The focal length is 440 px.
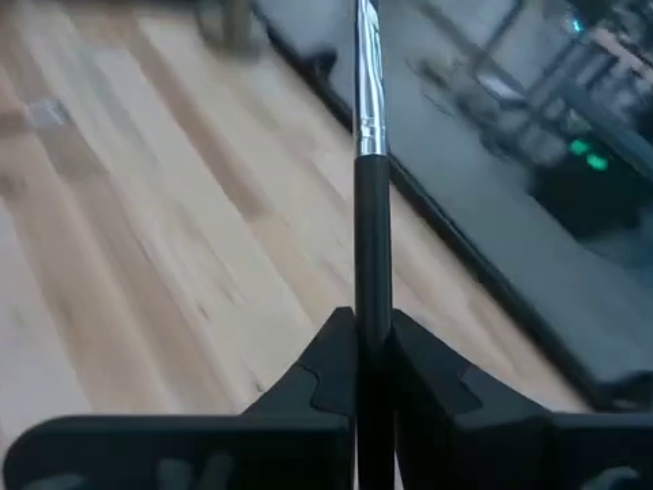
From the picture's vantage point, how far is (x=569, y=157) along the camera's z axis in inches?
96.59

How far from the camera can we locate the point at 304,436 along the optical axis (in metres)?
0.035

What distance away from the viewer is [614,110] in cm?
234.0

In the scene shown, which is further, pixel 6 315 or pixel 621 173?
pixel 621 173

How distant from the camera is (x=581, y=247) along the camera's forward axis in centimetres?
244.1

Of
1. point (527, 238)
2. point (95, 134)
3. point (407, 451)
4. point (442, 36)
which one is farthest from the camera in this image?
point (442, 36)

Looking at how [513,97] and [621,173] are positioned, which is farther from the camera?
[513,97]

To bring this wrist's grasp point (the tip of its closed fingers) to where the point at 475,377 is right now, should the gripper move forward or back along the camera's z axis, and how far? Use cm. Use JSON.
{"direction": "back", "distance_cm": 4.0}

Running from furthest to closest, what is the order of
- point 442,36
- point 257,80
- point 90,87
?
1. point 442,36
2. point 257,80
3. point 90,87

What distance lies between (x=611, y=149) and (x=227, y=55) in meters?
2.386

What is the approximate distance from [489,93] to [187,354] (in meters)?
2.764

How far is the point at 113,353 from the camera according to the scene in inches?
11.38

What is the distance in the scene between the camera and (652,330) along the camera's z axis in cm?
217.1

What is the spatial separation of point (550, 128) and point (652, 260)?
909 mm

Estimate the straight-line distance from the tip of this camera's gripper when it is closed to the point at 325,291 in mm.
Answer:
290

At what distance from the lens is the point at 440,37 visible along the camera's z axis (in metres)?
2.793

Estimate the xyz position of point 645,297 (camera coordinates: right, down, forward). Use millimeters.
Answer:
(1711, 281, 2343)

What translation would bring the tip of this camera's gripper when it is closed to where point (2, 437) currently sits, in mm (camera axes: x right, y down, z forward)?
(-187, 86, 128)

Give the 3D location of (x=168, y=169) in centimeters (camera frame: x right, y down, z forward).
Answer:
(-14.9, -7.1, 41.3)

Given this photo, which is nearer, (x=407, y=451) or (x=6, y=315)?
(x=407, y=451)

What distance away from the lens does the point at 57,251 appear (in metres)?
0.317

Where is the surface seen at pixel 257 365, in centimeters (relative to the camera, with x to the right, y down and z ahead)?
(-5.1, 8.9, 32.6)

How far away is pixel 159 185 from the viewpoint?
0.396 meters

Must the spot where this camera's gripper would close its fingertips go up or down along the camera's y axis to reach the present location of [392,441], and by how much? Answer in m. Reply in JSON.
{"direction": "down", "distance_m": 0.019}

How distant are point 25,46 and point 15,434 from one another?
385 millimetres

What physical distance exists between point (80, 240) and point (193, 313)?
102 mm

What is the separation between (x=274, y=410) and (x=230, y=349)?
27.9cm
